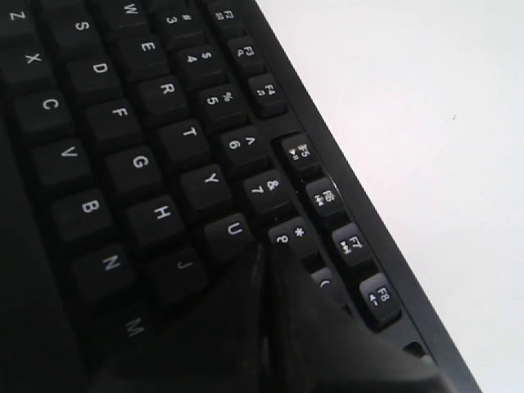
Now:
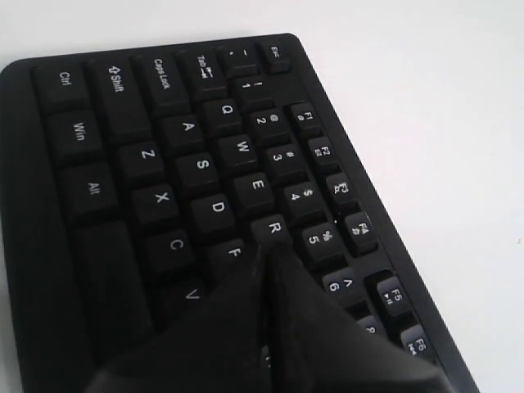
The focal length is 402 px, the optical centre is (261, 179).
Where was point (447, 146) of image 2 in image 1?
[378, 25]
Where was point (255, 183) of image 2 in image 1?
[144, 45]
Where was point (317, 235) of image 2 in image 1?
[216, 96]
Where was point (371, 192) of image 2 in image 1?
[281, 58]
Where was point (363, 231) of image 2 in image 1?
[270, 92]
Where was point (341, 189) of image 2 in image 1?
[246, 52]
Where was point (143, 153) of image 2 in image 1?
[12, 15]
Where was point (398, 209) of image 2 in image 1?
[322, 86]
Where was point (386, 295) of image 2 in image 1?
[292, 152]
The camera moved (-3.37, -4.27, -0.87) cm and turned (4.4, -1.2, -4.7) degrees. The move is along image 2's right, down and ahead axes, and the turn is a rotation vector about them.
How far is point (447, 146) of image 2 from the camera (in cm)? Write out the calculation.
In image 1: (378, 25)
Lens distortion: small
Corrected for the turn = (378, 25) rotated by (-4.4, 1.2, 4.7) degrees = (395, 69)
Parallax in y = 69 - 146 = -77 px
Pixels from centre = 69 - 179 = -110 px
Depth = (focal length · move down - pixels from centre · move ahead) / parallax = (402 · (-4.27) - (-110) · (-0.87)) / (-77) = (-1716.54 - 95.7) / (-77) = -1812.24 / (-77) = 23.5 cm
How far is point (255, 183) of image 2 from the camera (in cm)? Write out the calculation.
In image 1: (144, 45)
Lens distortion: small
Corrected for the turn = (144, 45) rotated by (-4.4, 1.2, 4.7) degrees = (165, 71)
Parallax in y = 71 - 183 = -112 px
Pixels from centre = 71 - 179 = -108 px
Depth = (focal length · move down - pixels from centre · move ahead) / parallax = (402 · (-4.27) - (-108) · (-0.87)) / (-112) = (-1716.54 - 93.96) / (-112) = -1810.5 / (-112) = 16.2 cm
